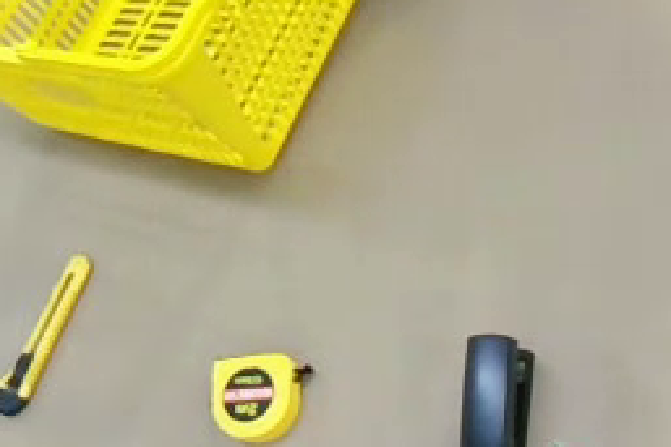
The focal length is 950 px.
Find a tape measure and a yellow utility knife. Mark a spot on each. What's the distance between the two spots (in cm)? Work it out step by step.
Tape measure: pixel (257, 388), depth ≈ 62.5 cm
Yellow utility knife: pixel (19, 385), depth ≈ 72.9 cm
Offset across the image ≈ 19.2 cm
Depth offset = 72.9 - 62.5 = 10.4 cm
Distance = √(offset across the image² + depth offset²) = √(19.2² + 10.4²) = 21.8 cm
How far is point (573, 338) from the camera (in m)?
0.569
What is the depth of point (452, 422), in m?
0.575
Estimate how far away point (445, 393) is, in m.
0.589
